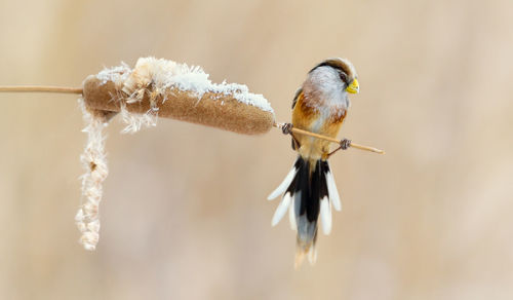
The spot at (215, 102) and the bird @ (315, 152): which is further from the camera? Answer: The bird @ (315, 152), by depth.
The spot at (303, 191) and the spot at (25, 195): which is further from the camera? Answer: The spot at (25, 195), by depth.
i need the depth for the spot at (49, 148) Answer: Around 91.7 cm.
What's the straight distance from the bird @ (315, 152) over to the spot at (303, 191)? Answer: I get 4.1 cm.
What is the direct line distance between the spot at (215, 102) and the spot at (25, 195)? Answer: About 47.3 cm.
